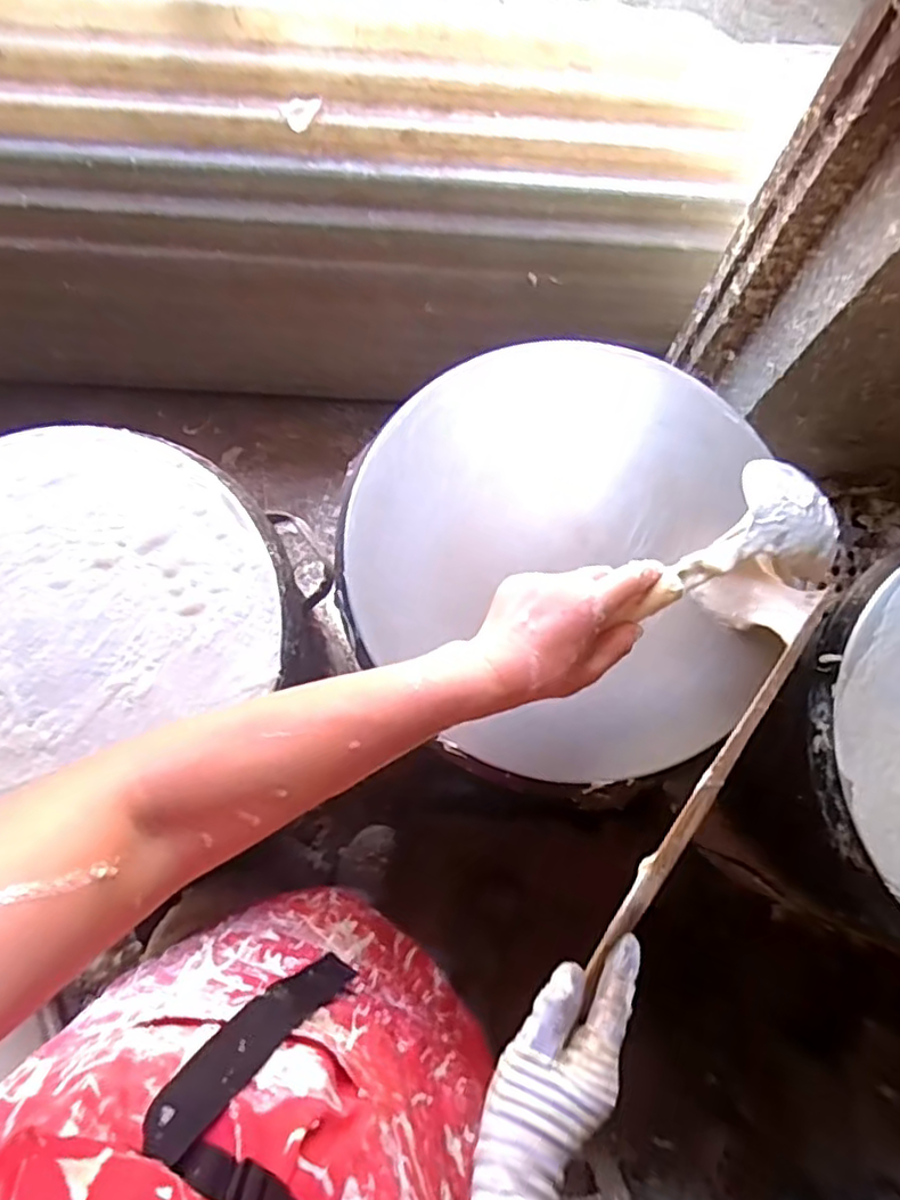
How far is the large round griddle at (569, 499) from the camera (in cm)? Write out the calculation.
Opposite edges: (555, 341), (558, 785)
Real span ≈ 36.4 cm
Span in the image = √((558 − 555)² + (785 − 341)²) = 444 px
Focal length ≈ 700 px
Distance from the camera = focal length × real span ÷ span in the image = 700 × 36.4 ÷ 444 = 57.4 cm
